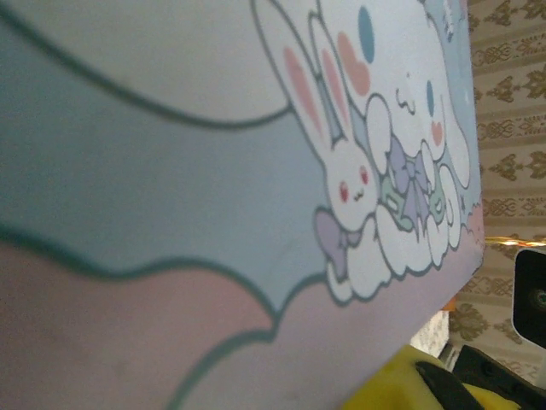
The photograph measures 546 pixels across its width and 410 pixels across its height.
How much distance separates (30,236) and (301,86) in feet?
0.181

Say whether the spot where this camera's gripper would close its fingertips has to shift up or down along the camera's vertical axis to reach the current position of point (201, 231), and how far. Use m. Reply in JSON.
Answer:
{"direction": "up", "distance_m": 0.030}

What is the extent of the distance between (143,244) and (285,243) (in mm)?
27

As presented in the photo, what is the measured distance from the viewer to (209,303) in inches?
2.04

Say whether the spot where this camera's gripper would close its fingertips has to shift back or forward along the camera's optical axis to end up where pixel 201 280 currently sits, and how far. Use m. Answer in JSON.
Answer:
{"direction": "back", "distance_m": 0.042}

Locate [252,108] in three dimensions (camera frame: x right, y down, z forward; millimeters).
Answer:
(-4, -18, 61)

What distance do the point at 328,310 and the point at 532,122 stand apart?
0.682 meters

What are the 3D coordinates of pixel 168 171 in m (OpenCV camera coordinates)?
(-0.016, -0.005, 0.050)

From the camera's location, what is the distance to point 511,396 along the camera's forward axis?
0.466 ft

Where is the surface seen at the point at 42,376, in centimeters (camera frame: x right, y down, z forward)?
(-2.6, 1.9, 3.7)

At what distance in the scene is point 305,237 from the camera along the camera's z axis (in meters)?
0.069

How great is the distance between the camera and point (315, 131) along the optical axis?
2.87 inches

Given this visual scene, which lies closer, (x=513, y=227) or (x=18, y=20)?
(x=18, y=20)

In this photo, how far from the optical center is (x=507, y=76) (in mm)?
594

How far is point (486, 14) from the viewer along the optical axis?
0.617 meters

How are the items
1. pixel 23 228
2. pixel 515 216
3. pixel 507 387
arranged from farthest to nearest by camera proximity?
pixel 515 216, pixel 507 387, pixel 23 228

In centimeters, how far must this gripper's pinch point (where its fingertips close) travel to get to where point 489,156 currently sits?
65.3

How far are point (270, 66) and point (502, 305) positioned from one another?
0.683m

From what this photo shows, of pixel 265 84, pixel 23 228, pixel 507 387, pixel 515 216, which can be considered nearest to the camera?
pixel 23 228

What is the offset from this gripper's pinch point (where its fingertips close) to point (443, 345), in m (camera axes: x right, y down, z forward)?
(0.266, 0.190, 0.434)

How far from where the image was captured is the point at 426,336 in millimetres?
435

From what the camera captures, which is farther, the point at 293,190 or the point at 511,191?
the point at 511,191

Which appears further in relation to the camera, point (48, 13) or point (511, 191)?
point (511, 191)

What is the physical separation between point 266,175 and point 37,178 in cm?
3.6

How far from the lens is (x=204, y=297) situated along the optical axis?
51 millimetres

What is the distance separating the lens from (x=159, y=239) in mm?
48
